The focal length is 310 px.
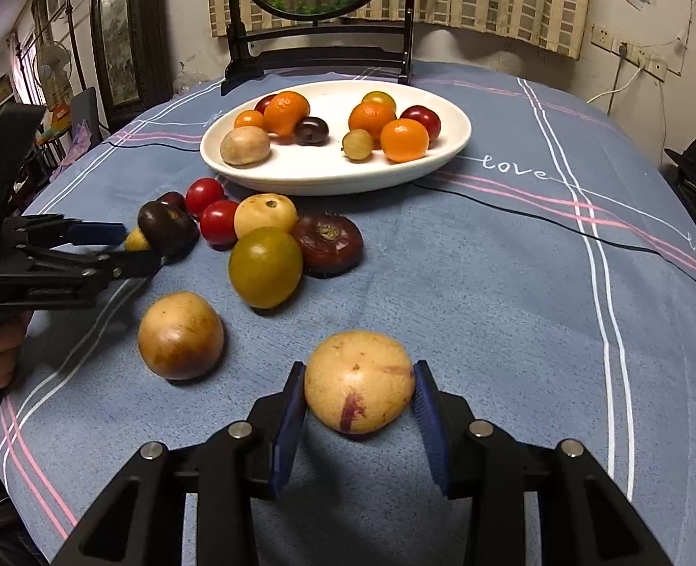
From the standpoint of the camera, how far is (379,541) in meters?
0.088

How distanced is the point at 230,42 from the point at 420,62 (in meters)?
0.407

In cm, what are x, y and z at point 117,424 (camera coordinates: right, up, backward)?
(-12.1, -7.2, -11.7)

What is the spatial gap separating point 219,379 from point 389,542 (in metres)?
0.105

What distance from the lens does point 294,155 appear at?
0.269 m

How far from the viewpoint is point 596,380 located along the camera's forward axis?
121 millimetres

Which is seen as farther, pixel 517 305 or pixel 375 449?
pixel 517 305

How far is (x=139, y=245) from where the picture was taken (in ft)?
0.598

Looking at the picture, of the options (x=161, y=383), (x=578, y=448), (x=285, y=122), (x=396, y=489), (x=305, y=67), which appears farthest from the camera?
(x=305, y=67)

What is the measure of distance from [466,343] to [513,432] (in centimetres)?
5.0

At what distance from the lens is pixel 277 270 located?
14.5 cm

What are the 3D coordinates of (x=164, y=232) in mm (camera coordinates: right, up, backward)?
(-121, 33, -179)

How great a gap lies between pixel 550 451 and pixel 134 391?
18.5 centimetres

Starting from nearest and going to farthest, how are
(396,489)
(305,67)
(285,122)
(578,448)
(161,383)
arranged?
(578,448), (396,489), (161,383), (285,122), (305,67)

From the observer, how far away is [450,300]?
161 millimetres

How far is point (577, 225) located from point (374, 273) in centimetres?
16.7

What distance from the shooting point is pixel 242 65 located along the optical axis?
0.507m

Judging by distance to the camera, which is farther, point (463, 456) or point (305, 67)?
point (305, 67)

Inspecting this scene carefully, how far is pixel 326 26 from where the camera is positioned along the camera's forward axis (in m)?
0.426

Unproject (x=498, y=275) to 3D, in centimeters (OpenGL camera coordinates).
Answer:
(8.8, 0.5, -17.0)

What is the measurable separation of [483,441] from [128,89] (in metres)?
1.979

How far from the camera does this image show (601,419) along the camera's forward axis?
106 millimetres
